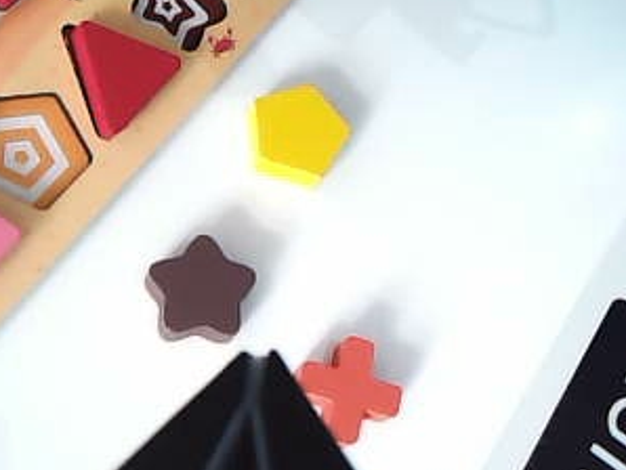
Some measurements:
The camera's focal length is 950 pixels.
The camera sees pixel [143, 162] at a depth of 30.8 cm.
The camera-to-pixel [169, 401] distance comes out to 29.0 cm.
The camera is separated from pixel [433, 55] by 36.2 cm.
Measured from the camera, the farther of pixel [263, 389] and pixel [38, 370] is pixel [38, 370].
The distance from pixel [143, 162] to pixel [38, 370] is 7.4 cm.
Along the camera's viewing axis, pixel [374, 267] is 32.6 cm out.
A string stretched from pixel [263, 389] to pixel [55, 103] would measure 19.7 cm.
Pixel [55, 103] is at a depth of 29.4 cm.
